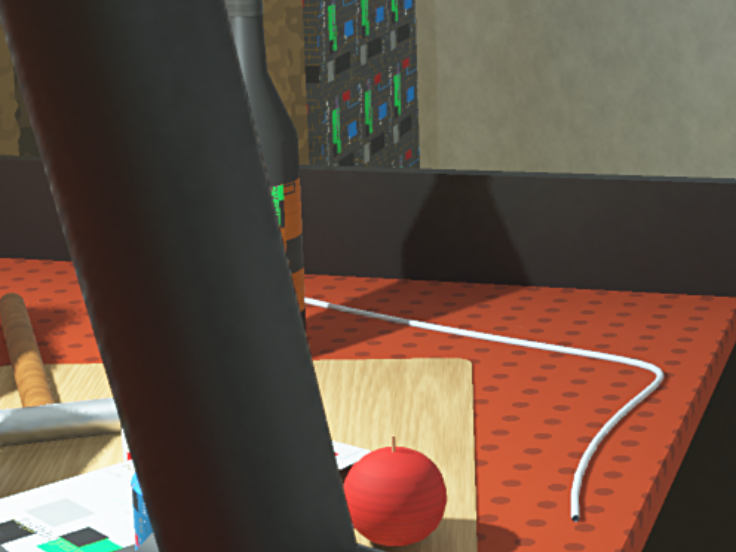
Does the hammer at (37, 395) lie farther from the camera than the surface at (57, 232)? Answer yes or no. No.
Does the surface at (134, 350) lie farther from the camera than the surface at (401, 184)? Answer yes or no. No.
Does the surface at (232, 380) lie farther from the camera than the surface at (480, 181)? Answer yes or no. No.
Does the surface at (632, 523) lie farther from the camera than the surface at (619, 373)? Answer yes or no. No.
